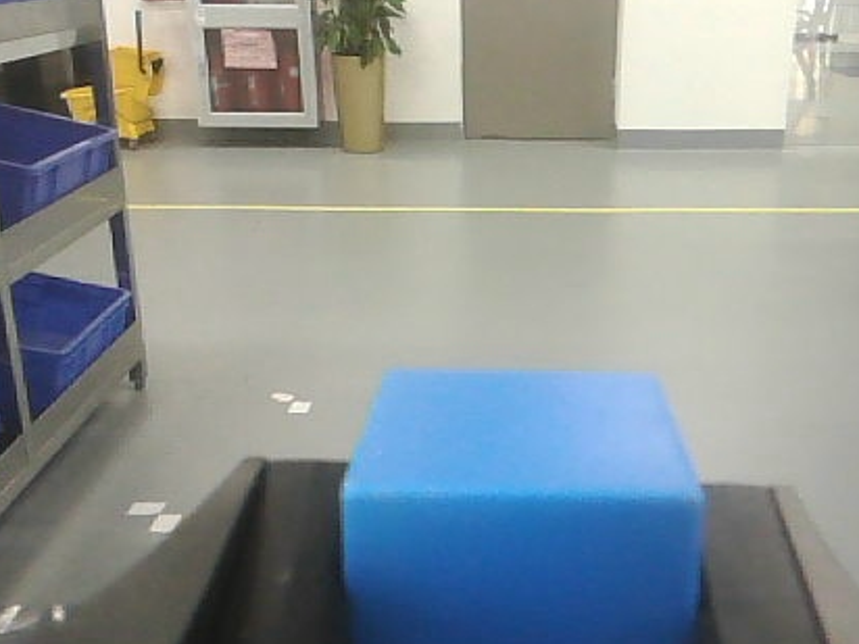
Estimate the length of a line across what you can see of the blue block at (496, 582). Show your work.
Real size ≈ 3.1 cm
Opposite edges: (347, 582), (699, 582)
Apparent size = 699 − 347 = 352 px
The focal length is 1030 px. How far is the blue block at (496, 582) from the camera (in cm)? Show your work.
Distance = focal length × real size / apparent size = 1030 × 3.1 / 352 = 9.1 cm
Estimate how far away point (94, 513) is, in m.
2.067
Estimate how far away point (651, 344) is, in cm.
286.4
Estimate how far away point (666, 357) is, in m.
2.780
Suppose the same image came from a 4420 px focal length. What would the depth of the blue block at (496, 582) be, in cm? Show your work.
Distance = focal length × real size / apparent size = 4420 × 3.1 / 352 = 38.9 cm
